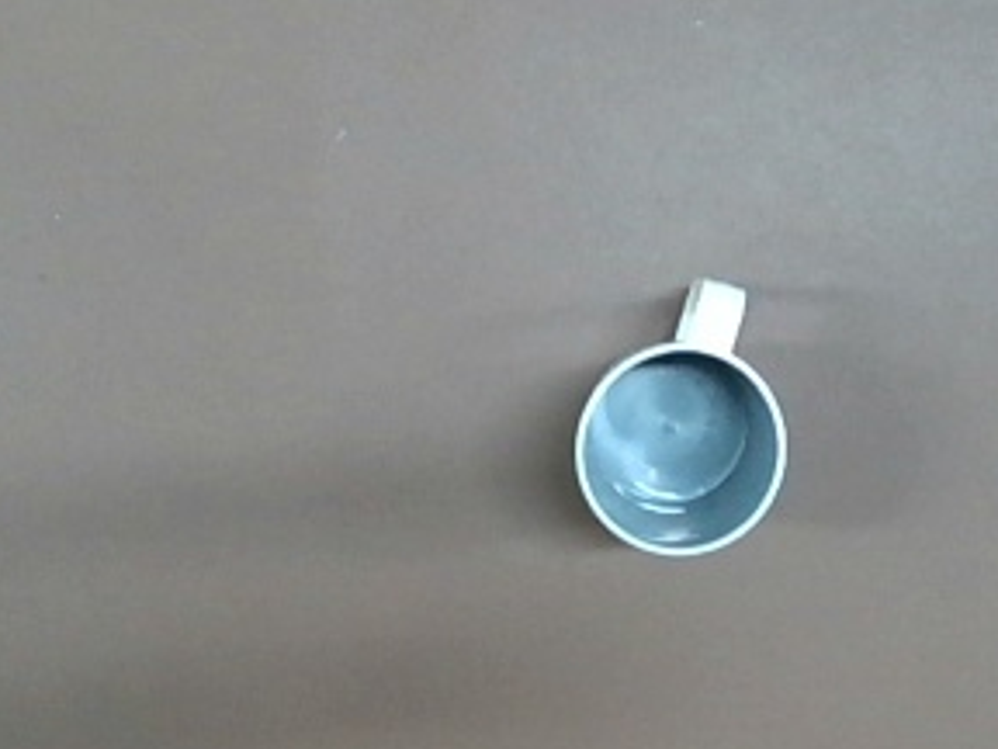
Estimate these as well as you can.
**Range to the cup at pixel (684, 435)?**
60.2 cm.

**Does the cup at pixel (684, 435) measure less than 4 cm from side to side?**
No.

